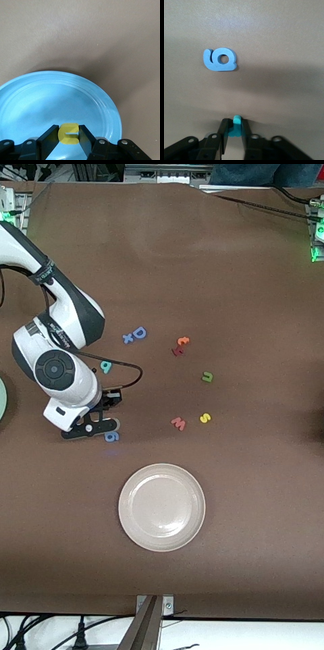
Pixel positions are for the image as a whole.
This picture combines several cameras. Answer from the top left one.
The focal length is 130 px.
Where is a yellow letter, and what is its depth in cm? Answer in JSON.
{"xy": [62, 134], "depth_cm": 13.7}
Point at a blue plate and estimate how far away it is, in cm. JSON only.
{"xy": [9, 97], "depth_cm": 17.1}
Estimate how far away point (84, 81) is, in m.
0.165
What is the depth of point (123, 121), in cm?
20.9
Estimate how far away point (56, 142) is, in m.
0.146
